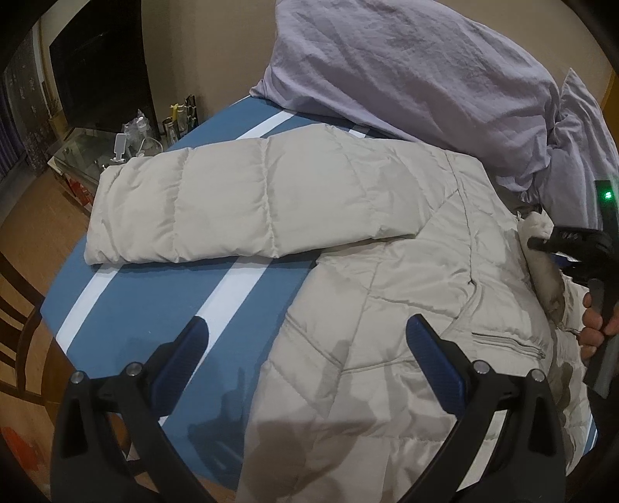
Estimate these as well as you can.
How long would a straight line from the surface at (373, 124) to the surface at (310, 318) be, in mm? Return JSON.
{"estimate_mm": 336}
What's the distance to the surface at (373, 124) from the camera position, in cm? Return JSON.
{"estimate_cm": 34.8}
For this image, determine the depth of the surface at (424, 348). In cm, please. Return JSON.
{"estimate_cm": 9.2}
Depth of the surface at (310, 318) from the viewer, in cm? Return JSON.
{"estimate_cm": 17.0}
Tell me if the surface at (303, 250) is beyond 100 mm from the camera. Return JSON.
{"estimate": true}
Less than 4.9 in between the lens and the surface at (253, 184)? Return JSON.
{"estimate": false}
